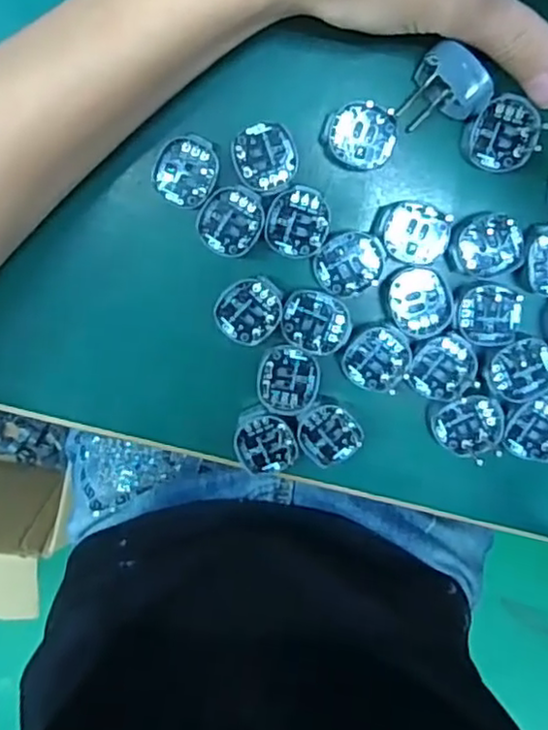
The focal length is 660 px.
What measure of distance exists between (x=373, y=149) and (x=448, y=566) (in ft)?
1.174

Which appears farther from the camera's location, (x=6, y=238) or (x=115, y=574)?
(x=115, y=574)

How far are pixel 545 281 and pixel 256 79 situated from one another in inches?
5.57

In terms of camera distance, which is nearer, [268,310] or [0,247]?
[0,247]

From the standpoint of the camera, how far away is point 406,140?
258 mm

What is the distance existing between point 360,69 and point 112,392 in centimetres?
17.1

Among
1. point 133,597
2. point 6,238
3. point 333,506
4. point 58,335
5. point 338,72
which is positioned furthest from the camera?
point 333,506

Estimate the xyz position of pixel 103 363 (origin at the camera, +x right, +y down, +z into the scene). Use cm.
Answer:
(-7.5, -0.1, 28.5)

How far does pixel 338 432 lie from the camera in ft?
0.920

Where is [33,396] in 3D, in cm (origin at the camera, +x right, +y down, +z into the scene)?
(-10.5, 1.3, 28.5)

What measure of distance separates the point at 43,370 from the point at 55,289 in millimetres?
37

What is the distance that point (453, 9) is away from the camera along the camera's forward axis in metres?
0.212

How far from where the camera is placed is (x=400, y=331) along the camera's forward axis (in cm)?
27.0

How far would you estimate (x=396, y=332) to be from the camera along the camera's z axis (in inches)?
10.63

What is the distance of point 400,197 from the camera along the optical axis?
0.868ft

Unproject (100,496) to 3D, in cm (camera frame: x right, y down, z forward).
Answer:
(-13.8, 10.3, 52.4)

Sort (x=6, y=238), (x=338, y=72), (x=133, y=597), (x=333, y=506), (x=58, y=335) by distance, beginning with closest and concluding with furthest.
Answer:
1. (x=6, y=238)
2. (x=338, y=72)
3. (x=58, y=335)
4. (x=133, y=597)
5. (x=333, y=506)

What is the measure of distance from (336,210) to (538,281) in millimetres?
86

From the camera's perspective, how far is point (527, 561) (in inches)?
44.46

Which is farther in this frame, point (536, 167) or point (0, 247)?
point (536, 167)

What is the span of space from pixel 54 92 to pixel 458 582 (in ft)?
1.467

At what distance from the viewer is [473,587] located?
1.723ft

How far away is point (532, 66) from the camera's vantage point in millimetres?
236
